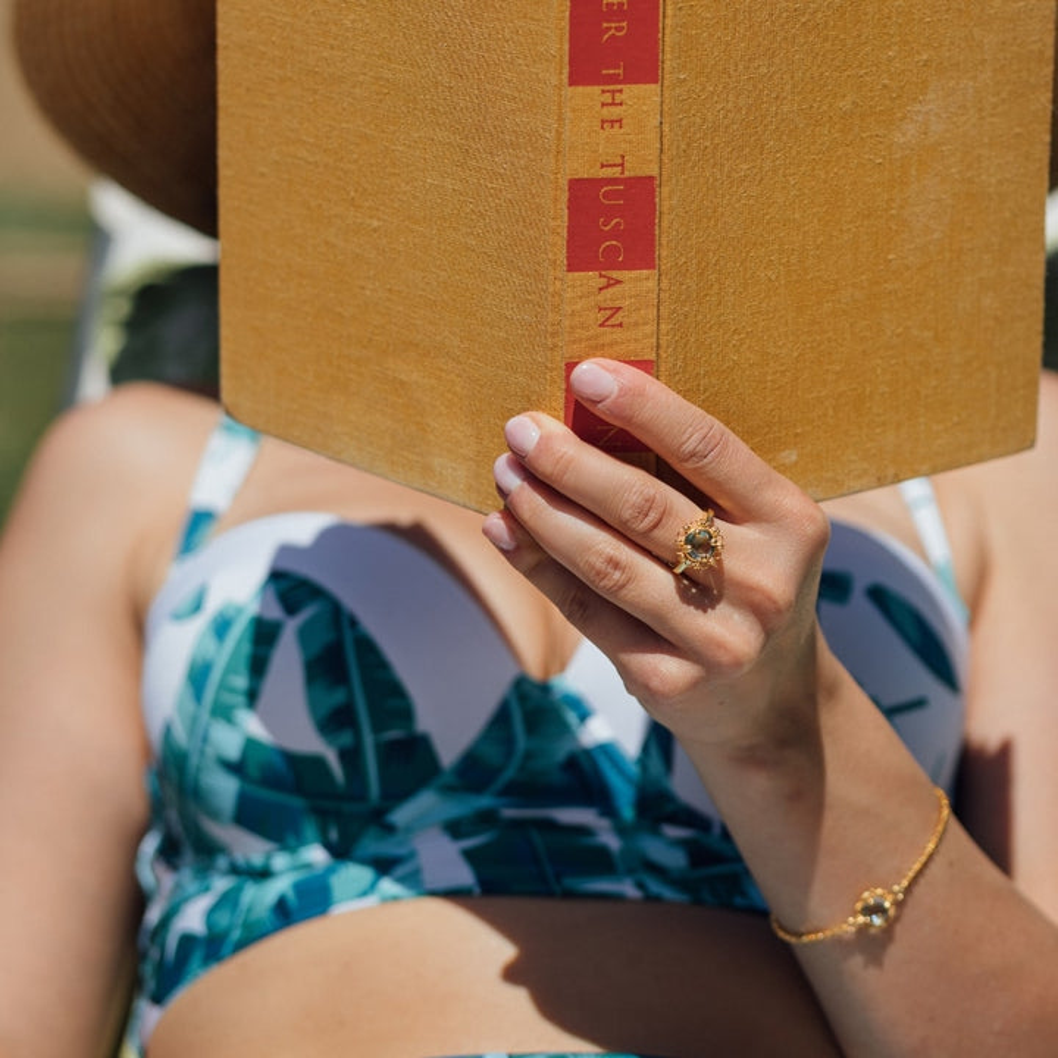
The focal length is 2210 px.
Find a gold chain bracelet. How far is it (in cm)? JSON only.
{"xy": [875, 900], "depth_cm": 70.0}
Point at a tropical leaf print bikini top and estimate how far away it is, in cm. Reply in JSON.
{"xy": [437, 736], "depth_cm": 76.9}
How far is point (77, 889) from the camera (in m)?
0.809
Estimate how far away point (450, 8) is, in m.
0.620
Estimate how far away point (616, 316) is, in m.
0.608
